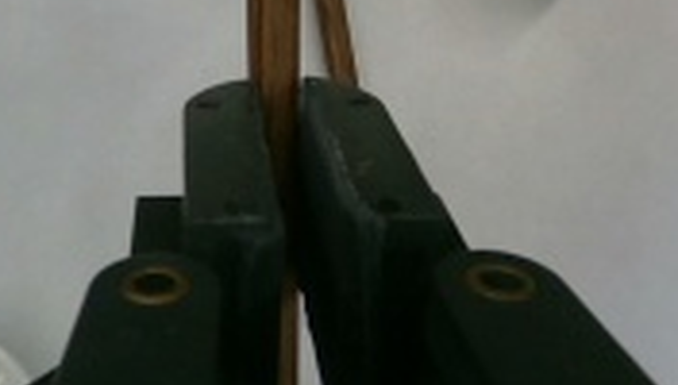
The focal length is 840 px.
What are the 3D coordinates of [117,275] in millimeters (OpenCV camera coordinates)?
(-19, 7, 71)

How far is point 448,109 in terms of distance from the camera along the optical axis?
192 mm

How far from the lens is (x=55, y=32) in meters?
0.17

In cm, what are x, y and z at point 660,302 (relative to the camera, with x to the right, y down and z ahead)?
(7.0, 2.3, 20.1)

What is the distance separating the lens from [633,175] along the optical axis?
0.20 metres

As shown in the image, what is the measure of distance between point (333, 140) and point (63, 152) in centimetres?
9.9

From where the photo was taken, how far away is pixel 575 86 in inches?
7.87

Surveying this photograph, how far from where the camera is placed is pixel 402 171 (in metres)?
0.09

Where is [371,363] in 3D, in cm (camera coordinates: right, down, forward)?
(0.3, 1.5, 8.0)

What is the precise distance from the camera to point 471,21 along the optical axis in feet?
0.64

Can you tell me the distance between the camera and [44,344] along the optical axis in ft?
0.55

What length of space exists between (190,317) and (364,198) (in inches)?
0.87

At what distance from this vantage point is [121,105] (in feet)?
0.57

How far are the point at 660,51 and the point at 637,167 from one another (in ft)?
0.09

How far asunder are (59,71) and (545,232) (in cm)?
11.2

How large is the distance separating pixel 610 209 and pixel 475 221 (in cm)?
3.2

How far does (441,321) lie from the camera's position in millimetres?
73

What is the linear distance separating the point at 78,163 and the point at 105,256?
20 millimetres
